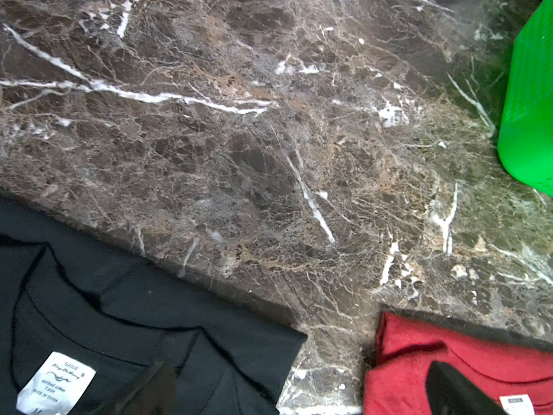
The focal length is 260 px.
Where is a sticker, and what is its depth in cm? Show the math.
Location: (56, 387)
Endpoints: (35, 373), (74, 405)
Span in pixels = sqrt((74 - 35)^2 + (405 - 373)^2) = 50 px
Actual span: about 3.1 cm
Depth = focal length * actual span / span in pixels = 260 * 3.1 / 50 = 16.1 cm
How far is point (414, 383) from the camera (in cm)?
19.6
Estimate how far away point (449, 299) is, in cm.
23.7
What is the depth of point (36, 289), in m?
0.173
